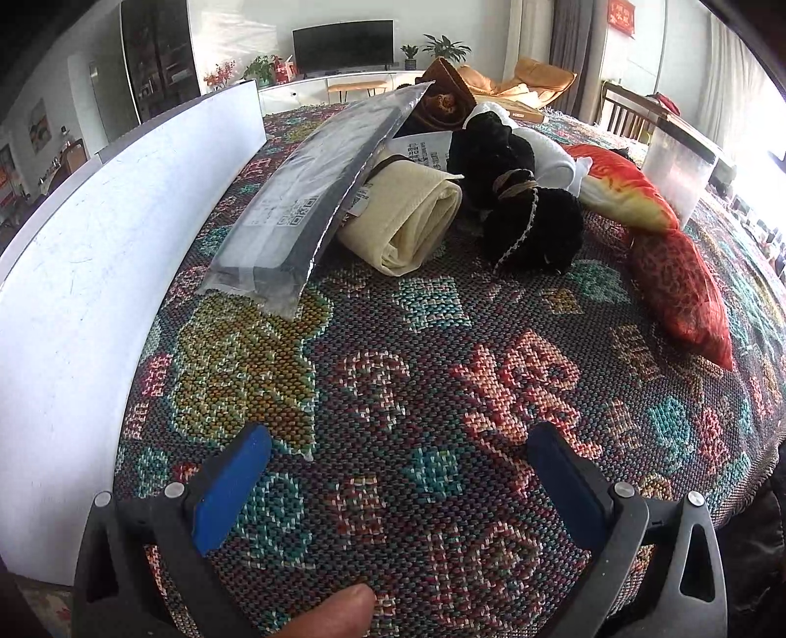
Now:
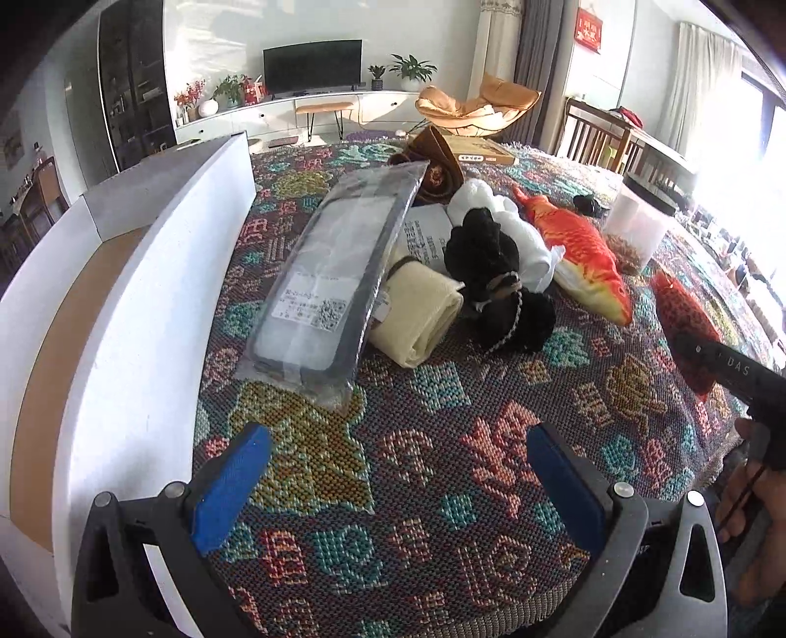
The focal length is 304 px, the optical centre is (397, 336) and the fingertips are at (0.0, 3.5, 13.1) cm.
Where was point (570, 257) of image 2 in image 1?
[594, 174]
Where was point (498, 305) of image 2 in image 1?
[509, 206]
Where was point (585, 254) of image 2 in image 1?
[609, 168]
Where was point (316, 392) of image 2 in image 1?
[268, 296]
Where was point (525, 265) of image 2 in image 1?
[543, 169]
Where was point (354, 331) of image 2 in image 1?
[320, 222]
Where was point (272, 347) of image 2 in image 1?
[234, 254]
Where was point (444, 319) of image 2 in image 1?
[437, 217]
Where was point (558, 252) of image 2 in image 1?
[583, 164]
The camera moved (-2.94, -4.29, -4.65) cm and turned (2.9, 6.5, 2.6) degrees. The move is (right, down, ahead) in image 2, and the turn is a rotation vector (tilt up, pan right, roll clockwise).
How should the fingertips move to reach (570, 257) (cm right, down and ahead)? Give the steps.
In image 1: (594, 174)
Lens distortion: too large to triangulate
Estimated depth ≈ 25.4 cm
Right of the camera ≈ 16.9 cm
Down from the camera ≈ -7.7 cm
Offset = (right, down, depth) − fingertips = (16.9, -7.7, 25.4) − (0.0, 3.5, 13.1) = (16.9, -11.2, 12.3) cm
Between the fingers? no
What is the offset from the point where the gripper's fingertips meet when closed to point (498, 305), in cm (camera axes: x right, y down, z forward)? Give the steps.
In image 1: (509, 206)
Lens distortion: too large to triangulate
Estimated depth ≈ 19.5 cm
Right of the camera ≈ 6.8 cm
Down from the camera ≈ -2.1 cm
Offset = (right, down, depth) − fingertips = (6.8, -2.1, 19.5) − (0.0, 3.5, 13.1) = (6.8, -5.6, 6.4) cm
Between the fingers? no
